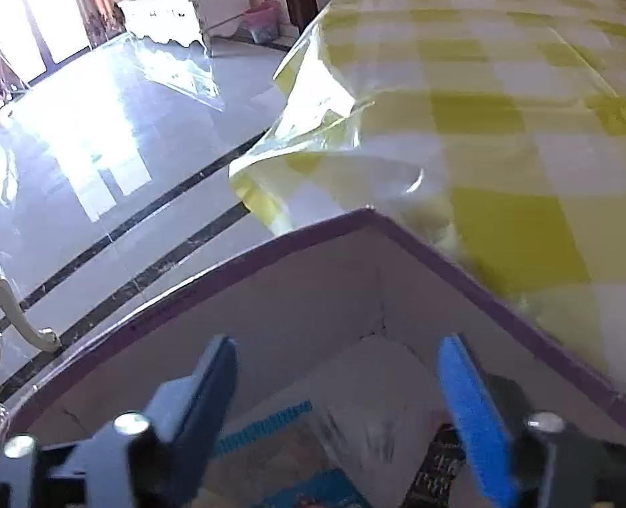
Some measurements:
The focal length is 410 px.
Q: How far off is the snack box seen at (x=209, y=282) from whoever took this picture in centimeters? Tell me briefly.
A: Around 20.7 cm.
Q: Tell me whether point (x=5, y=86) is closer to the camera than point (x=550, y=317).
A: Nope
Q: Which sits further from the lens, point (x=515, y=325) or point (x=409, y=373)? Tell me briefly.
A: Point (x=409, y=373), I'd say.
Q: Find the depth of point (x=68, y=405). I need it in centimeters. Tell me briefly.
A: 18.6 cm, roughly.
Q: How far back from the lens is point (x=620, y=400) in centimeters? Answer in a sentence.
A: That's 12.2 cm.
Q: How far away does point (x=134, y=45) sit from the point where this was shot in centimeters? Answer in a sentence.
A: The depth is 355.1 cm.
